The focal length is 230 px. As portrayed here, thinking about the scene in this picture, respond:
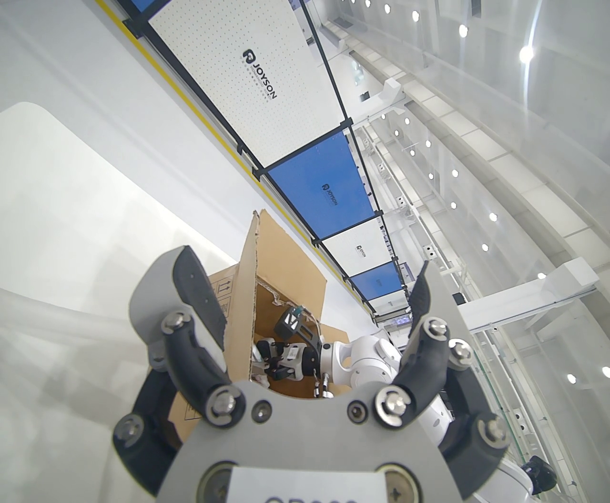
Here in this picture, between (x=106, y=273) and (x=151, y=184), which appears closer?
(x=106, y=273)

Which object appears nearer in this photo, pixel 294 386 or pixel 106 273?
pixel 106 273

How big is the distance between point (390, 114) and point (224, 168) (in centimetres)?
941.6

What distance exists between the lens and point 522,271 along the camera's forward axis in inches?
248.31

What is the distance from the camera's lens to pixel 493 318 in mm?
5786

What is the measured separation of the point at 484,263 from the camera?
7143 mm

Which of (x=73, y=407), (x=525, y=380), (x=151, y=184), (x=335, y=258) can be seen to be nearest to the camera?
(x=73, y=407)

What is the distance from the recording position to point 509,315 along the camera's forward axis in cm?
561.7

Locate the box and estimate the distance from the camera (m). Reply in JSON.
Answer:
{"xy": [291, 266], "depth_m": 0.488}

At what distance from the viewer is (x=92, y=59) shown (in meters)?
1.095

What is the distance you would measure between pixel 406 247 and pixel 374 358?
7.686 m

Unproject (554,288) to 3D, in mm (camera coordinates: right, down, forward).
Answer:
(6010, 936, 5204)

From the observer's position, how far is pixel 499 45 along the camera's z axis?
17.635ft

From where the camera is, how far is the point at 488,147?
21.474 feet

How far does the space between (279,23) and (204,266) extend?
6.658 ft

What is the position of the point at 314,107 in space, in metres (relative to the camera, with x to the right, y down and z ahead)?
(0.020, -1.330, 2.067)

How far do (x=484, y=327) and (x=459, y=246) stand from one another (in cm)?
271.3

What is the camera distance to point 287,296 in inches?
18.20
